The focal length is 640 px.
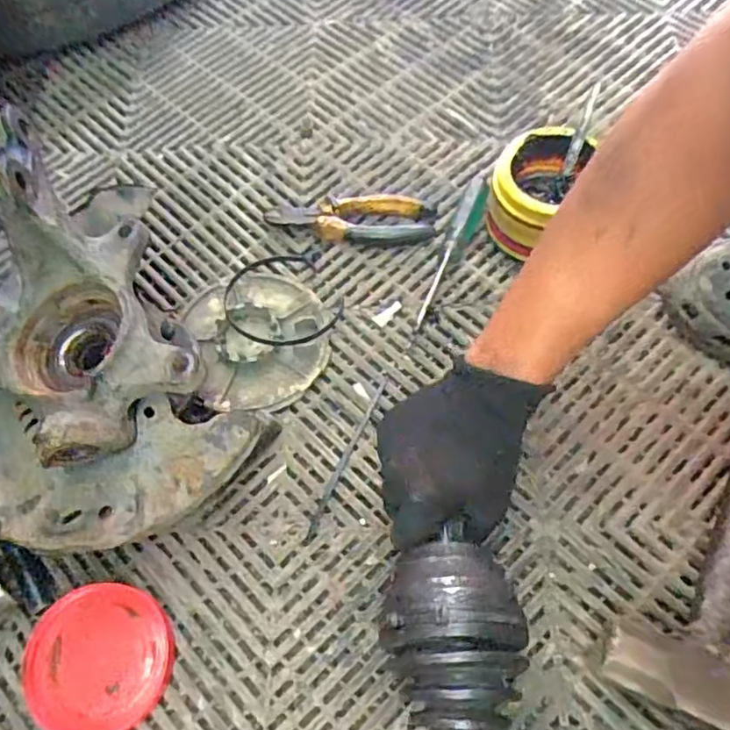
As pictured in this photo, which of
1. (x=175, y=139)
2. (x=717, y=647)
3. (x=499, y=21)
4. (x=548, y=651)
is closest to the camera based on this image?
(x=717, y=647)

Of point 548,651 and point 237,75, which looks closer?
point 548,651

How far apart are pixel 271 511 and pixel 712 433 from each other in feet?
1.152

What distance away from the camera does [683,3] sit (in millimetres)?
752

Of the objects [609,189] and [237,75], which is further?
[237,75]

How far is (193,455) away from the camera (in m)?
0.415

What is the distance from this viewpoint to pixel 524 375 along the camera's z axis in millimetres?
392

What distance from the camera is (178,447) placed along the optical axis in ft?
1.382

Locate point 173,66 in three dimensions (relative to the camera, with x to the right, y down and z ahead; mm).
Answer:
(-211, -326, 722)

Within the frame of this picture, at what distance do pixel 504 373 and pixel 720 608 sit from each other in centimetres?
20.7

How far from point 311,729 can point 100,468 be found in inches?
8.96

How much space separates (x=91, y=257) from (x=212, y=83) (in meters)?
0.336

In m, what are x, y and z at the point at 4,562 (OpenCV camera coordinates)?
(-0.270, 0.149, 0.465)

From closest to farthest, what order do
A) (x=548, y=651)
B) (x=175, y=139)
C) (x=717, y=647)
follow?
(x=717, y=647) < (x=548, y=651) < (x=175, y=139)

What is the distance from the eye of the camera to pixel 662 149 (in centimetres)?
33.8

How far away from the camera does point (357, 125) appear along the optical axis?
680 millimetres

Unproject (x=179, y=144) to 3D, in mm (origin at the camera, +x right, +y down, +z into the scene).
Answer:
(-189, -222, 662)

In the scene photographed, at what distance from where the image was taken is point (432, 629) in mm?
352

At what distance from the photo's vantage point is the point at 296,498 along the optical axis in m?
0.498

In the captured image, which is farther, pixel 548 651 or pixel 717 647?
pixel 548 651

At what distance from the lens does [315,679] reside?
1.425ft

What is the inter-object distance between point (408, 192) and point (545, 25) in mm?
280

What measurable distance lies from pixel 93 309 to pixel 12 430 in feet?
0.347
